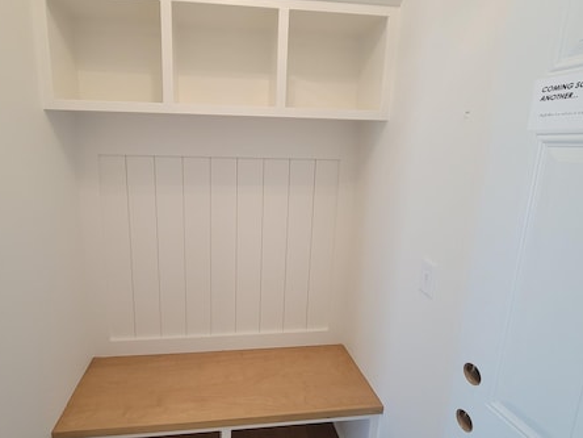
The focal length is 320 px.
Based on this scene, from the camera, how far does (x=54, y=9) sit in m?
1.08

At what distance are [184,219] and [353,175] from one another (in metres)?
0.89

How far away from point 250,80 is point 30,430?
1581 millimetres

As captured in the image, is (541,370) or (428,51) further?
(428,51)

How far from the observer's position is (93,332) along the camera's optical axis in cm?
155

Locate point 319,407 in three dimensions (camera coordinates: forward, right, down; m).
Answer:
(1.43, 0.11, 0.81)

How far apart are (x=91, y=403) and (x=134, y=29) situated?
1.62 m

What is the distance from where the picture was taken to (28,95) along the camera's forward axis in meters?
0.95

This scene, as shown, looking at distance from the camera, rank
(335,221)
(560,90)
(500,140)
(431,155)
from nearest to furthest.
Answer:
(560,90) < (500,140) < (431,155) < (335,221)

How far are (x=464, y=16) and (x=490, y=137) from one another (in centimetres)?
38

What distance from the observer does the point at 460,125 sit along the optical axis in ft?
3.20

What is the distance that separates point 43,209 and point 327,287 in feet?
4.55

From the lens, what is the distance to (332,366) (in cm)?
171

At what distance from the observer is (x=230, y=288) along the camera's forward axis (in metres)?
1.70

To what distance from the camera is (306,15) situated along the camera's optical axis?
1308mm

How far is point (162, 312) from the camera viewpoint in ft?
5.36

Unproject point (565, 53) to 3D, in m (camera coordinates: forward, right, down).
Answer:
(0.68, 0.51, -0.32)

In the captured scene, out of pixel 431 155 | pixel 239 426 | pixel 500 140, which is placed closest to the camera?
pixel 500 140

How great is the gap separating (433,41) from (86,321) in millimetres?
1828

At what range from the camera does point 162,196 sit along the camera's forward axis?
1.50 m

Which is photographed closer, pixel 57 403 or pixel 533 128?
pixel 533 128

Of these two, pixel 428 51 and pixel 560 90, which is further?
pixel 428 51

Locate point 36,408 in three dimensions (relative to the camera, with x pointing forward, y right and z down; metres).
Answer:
(1.02, -0.88, 0.65)
